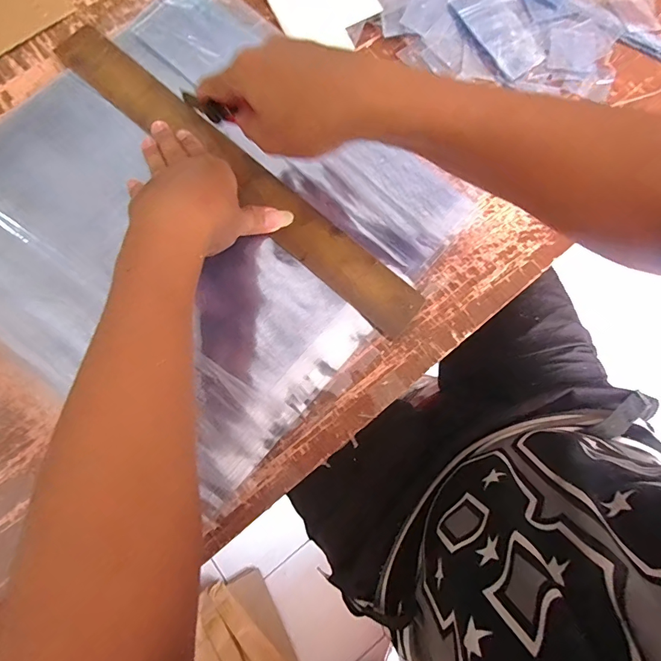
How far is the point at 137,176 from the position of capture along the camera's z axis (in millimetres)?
380

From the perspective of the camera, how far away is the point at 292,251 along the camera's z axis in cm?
37.4

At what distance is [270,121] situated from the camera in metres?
0.275

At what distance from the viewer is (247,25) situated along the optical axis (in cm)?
42.3

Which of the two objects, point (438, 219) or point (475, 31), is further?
point (475, 31)

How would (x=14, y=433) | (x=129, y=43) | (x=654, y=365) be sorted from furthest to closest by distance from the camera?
1. (x=654, y=365)
2. (x=129, y=43)
3. (x=14, y=433)

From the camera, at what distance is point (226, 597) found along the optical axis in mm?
1095

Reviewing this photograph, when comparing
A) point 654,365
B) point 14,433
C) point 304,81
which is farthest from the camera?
point 654,365

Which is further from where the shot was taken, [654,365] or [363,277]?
[654,365]

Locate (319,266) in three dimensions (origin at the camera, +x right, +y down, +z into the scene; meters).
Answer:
(-0.010, -0.058, 0.372)

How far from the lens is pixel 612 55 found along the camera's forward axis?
438 millimetres

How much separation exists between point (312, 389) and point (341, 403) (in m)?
0.029

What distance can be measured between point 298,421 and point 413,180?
24.8 centimetres

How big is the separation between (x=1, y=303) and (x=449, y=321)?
1.287 feet

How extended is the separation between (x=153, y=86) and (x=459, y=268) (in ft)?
1.136

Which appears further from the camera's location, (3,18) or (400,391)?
(3,18)

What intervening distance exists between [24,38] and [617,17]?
0.619m

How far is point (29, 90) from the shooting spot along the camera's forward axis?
1.336 ft

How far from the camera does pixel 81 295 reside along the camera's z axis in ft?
1.159

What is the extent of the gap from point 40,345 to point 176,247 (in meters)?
0.189

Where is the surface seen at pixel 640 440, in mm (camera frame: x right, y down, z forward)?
(354, 126, 469)

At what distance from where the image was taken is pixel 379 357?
367 millimetres

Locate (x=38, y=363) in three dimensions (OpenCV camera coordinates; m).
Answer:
(-0.239, 0.027, 0.336)
